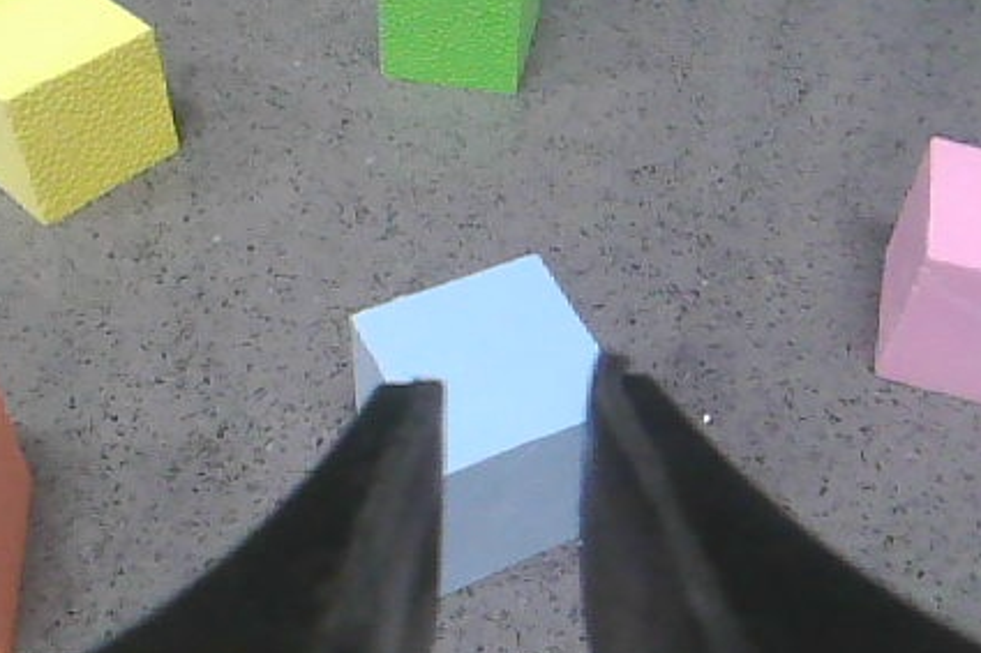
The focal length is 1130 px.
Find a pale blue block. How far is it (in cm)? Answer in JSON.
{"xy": [497, 333], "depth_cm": 31.7}
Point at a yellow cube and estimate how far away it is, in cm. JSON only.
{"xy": [47, 77], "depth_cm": 39.2}
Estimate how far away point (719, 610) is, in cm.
7.4
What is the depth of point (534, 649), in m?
0.314
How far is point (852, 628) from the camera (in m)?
0.072
